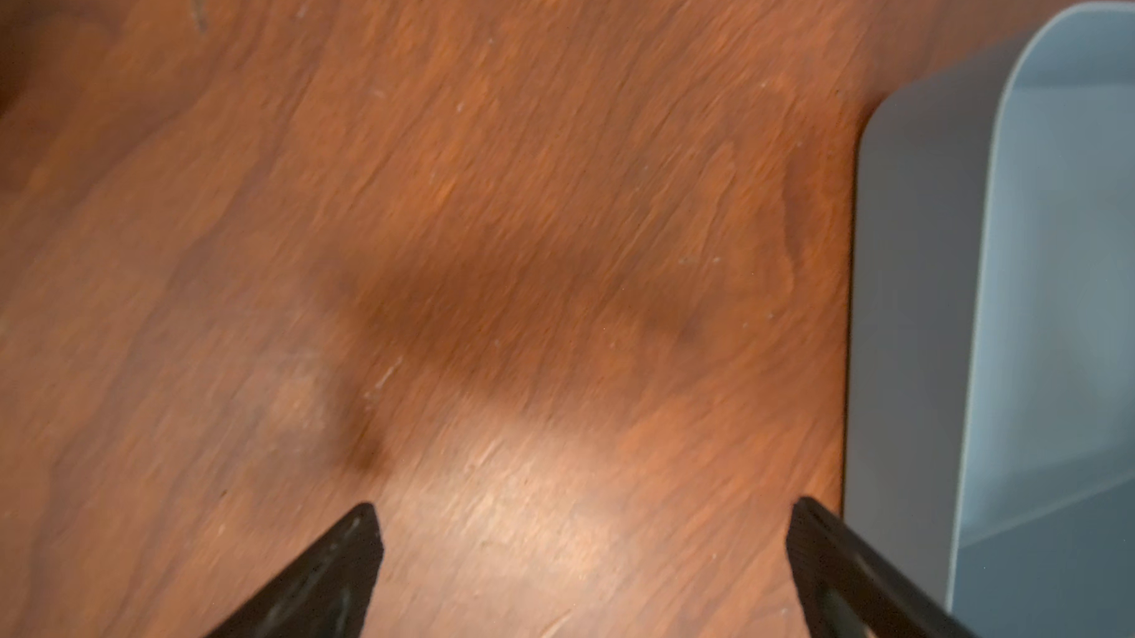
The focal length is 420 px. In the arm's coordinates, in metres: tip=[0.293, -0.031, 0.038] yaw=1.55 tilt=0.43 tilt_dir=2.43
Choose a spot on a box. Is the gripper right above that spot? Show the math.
Box: at (1069, 280)
Going straight down, the gripper lands at: (565, 441)
Gap right in the picture ≈ 0.202 m
Gap up in the picture ≈ 0.035 m
Picture right, in the arm's axes = (cos(yaw), sin(yaw)) = (cos(1.55), sin(1.55)) = (0.021, 1.000)
Picture up, in the arm's axes = (-sin(yaw), cos(yaw)) = (-1.000, 0.021)
Move = gap right * picture right + gap up * picture up = 0.202 * (0.021, 1.000) + 0.035 * (-1.000, 0.021) = (-0.031, 0.203) m
Target = tip + move = (0.293, -0.031) + (-0.031, 0.203) = (0.262, 0.172) m
Length of the move = sqrt((-0.031)^2 + 0.203^2) = 0.205 m
Lined up (within 0.02 m)? 0.205 >= 0.02, so no
